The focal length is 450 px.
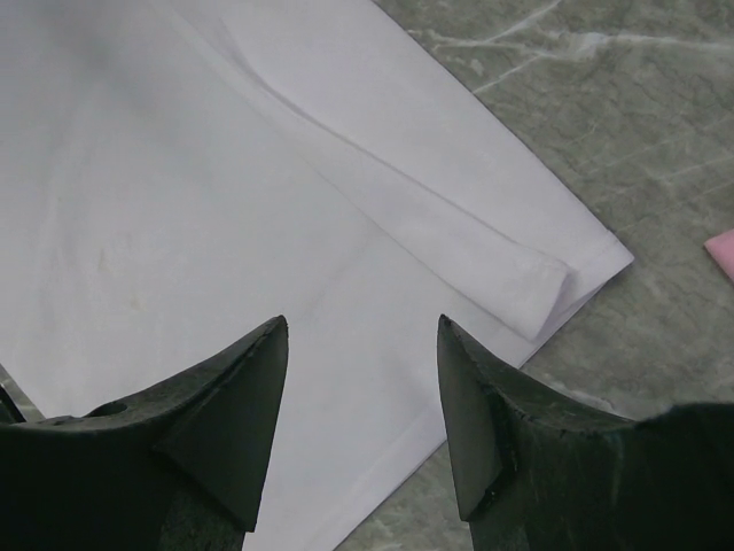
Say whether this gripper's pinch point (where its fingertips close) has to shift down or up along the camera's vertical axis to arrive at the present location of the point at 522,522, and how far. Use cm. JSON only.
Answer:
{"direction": "down", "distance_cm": 1.9}

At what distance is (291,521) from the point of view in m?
0.278

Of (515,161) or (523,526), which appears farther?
(515,161)

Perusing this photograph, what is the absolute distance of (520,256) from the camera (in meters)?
0.238

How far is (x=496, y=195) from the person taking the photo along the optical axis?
9.43 inches

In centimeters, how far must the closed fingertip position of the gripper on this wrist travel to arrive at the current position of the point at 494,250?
11.9

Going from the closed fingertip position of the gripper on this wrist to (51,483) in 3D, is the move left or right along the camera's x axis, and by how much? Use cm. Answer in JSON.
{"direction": "left", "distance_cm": 2.9}

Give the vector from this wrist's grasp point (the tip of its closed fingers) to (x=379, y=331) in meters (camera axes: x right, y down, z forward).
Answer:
(0.007, 0.015, 0.110)

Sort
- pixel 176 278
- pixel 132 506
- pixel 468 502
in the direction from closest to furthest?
pixel 132 506, pixel 468 502, pixel 176 278

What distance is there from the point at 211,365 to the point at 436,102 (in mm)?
196

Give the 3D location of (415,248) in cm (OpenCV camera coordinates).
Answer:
(2.2, -1.4, 25.1)

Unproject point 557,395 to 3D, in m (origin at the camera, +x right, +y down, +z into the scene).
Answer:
(0.035, 0.023, 0.085)

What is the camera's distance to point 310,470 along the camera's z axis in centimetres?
27.4

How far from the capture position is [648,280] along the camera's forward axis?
22.4cm

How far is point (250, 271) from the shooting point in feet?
0.905

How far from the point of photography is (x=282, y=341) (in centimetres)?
14.0

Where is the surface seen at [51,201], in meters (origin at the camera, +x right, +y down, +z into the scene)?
(-0.226, -0.050, 0.310)

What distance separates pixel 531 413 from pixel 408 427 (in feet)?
0.645

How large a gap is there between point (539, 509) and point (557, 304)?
0.190 m

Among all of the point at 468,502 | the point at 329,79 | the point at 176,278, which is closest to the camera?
the point at 468,502

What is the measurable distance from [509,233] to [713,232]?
0.096 meters

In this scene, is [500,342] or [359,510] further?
[359,510]

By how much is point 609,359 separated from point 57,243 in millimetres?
357

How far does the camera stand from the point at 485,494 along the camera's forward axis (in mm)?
80

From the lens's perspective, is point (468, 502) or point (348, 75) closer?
point (468, 502)

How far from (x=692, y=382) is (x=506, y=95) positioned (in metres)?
0.173

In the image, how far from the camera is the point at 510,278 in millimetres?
240
